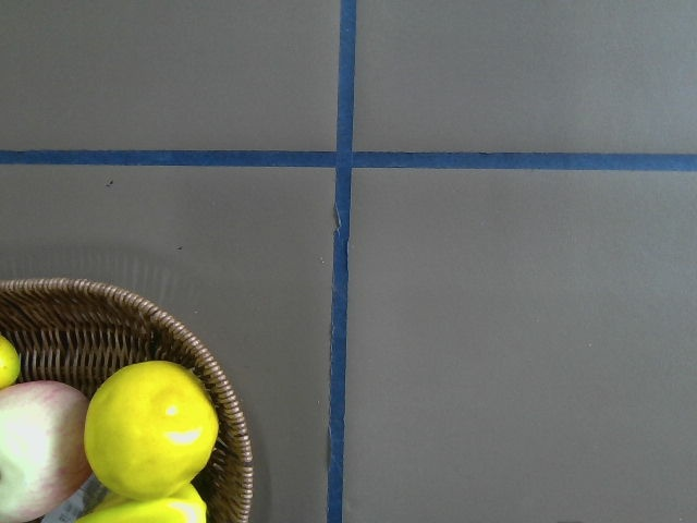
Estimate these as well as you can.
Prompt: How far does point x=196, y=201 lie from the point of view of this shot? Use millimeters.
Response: 337 mm

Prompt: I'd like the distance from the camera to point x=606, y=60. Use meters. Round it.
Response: 0.30 m

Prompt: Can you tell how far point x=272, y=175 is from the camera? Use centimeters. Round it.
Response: 33 cm

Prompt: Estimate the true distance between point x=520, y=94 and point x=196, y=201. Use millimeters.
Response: 218 mm

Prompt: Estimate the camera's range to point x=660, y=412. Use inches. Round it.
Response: 12 in

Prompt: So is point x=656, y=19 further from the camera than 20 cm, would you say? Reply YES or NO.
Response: YES

